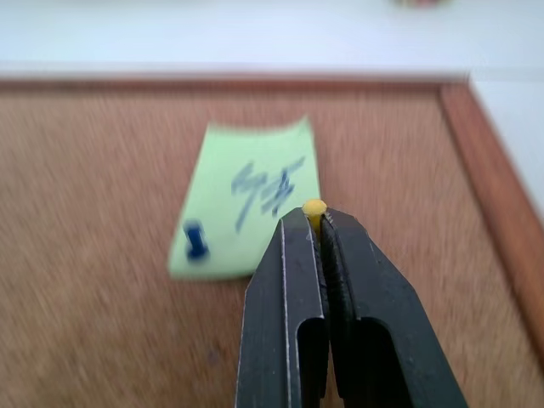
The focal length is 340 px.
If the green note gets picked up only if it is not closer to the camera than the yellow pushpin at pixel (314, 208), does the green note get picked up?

yes

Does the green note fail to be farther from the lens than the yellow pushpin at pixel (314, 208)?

no

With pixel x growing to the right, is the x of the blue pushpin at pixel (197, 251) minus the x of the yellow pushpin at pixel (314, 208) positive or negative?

negative

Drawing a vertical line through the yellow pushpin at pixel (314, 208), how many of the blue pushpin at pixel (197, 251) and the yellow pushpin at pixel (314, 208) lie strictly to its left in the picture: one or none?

one

